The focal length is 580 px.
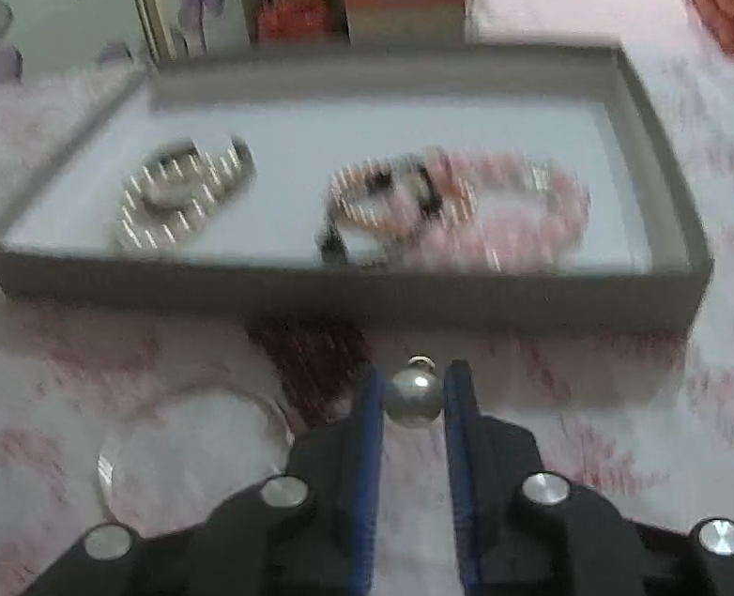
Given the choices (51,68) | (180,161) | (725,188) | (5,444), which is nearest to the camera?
(5,444)

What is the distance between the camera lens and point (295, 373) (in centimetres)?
20.7

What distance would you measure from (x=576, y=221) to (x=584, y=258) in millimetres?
17

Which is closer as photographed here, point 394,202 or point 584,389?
point 584,389

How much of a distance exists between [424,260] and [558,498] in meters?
0.17

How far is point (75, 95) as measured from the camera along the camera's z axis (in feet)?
1.47

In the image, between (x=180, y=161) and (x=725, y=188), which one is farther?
(x=180, y=161)

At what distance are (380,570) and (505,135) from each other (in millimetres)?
236

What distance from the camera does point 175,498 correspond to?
180mm

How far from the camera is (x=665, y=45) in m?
1.05

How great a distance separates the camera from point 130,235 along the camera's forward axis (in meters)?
0.27

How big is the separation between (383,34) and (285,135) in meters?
1.81

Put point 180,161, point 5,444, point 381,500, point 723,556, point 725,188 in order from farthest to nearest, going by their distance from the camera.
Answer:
point 180,161 → point 725,188 → point 5,444 → point 381,500 → point 723,556

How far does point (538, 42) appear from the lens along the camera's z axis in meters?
0.32

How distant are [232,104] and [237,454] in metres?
0.26

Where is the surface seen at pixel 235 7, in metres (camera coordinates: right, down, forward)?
(-0.526, -1.098, 1.972)

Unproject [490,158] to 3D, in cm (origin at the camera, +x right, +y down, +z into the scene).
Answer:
(6.0, -6.7, 26.9)

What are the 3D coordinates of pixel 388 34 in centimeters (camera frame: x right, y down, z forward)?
(6.6, -94.7, 192.7)

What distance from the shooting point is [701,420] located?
0.17 m

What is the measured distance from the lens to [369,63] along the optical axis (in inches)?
13.76

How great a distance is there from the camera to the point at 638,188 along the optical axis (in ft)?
0.84

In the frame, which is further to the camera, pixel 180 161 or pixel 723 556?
pixel 180 161

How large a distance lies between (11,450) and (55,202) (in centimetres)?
16.1
